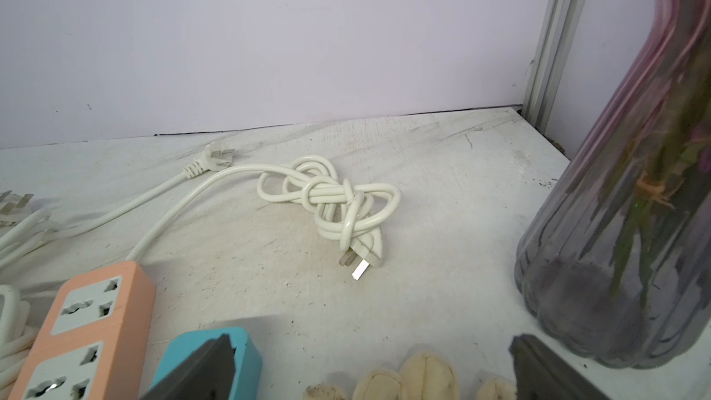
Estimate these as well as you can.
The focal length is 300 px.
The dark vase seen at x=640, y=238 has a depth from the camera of 156 millimetres.
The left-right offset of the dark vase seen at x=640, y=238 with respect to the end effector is 143 millimetres right.
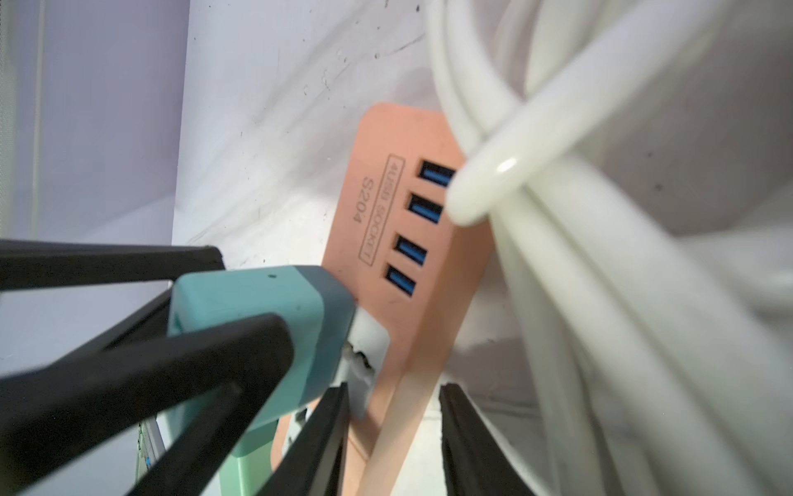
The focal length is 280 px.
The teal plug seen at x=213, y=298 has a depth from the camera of 71 millimetres.
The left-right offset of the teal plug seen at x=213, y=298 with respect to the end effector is 46 millimetres left.
